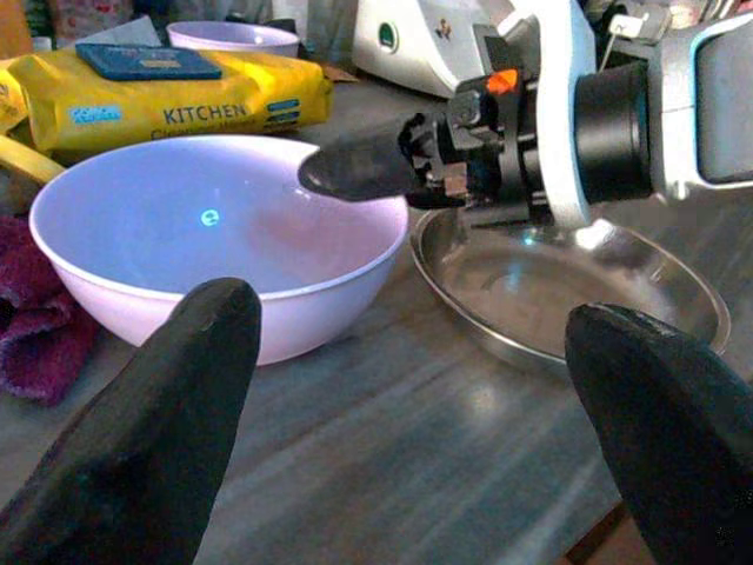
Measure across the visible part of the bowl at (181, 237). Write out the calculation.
Real size ≈ 13.0 cm
Edges: (31, 216), (390, 268)
Apparent size = sqrt((390 - 31)^2 + (268 - 216)^2) = 363 px
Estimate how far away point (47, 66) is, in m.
0.303
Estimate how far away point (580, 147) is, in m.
0.156
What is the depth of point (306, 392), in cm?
19.5
